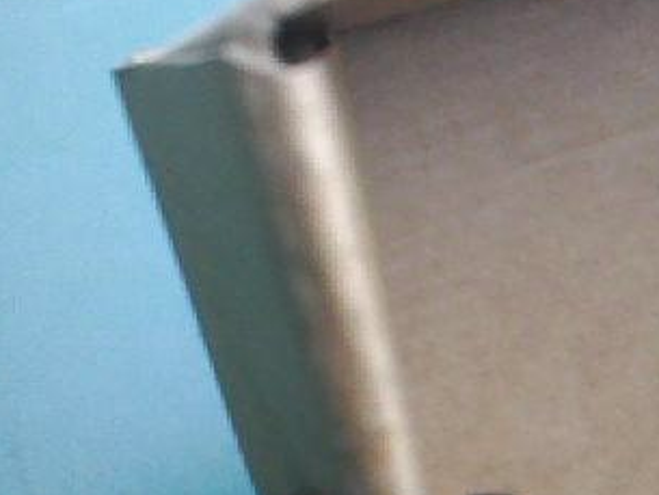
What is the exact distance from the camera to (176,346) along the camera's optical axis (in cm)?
38.6

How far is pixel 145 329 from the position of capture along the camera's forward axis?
0.387 m

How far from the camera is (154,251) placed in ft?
1.314

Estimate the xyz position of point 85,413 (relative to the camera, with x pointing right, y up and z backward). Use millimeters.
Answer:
(-83, -57, -368)

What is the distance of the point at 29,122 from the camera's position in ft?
1.347

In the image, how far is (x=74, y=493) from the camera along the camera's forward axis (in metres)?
0.356

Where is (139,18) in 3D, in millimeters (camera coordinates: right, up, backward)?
(-76, 92, -443)

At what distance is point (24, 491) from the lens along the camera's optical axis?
35.3cm

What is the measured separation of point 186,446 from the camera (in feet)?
1.220

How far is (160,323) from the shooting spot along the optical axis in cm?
38.9

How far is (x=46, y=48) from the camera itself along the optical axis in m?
0.426
